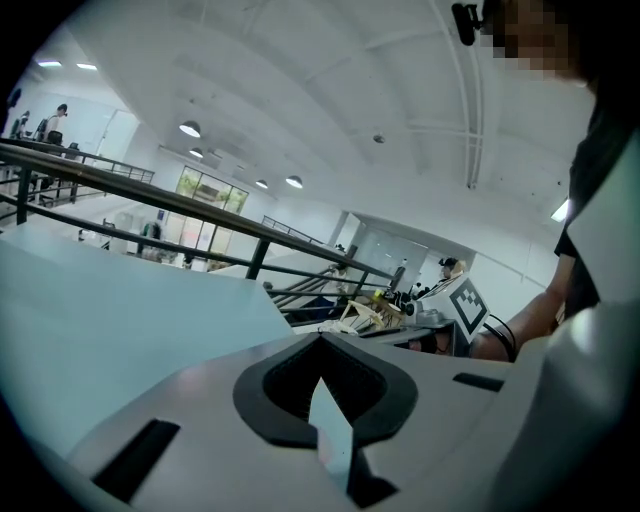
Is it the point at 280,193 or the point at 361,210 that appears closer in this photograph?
the point at 361,210

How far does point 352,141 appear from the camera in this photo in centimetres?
307.1

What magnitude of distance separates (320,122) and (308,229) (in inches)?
132.07

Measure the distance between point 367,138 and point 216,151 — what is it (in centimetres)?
535.1

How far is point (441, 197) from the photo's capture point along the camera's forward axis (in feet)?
8.471

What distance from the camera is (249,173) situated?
5815mm

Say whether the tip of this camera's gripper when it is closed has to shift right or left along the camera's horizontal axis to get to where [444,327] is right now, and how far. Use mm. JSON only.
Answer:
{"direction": "right", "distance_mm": 130}

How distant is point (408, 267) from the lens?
4361mm

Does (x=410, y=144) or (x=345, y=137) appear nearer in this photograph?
(x=410, y=144)

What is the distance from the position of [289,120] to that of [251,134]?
5.549 ft

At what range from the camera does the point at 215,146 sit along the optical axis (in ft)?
14.052

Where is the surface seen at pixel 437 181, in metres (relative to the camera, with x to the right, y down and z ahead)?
(2.680, -1.701, 2.651)

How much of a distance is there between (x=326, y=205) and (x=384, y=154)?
2440 mm

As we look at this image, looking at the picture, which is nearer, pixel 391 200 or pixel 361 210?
pixel 391 200

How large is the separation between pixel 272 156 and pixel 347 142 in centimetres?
306.6

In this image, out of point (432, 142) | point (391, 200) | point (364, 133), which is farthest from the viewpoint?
point (391, 200)

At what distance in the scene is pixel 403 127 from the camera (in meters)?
2.090

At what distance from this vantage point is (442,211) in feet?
8.387

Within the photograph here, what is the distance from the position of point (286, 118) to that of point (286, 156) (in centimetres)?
176.2

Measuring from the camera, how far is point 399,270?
117.31 inches

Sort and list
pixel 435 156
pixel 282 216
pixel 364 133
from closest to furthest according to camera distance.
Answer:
pixel 435 156 → pixel 364 133 → pixel 282 216

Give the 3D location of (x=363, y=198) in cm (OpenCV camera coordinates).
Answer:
(128.0, -164.7, 396.7)

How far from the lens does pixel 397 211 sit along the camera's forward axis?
3.267 metres

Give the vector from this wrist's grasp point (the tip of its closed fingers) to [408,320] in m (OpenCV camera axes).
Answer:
(0.120, 0.036, 0.076)

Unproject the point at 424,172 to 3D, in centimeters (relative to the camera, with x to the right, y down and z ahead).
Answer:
(253.4, -201.8, 287.1)

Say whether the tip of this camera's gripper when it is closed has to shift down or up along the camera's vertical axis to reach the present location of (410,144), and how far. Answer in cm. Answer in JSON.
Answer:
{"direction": "up", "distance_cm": 224.2}

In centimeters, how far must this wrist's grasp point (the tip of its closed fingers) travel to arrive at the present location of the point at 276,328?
45.0
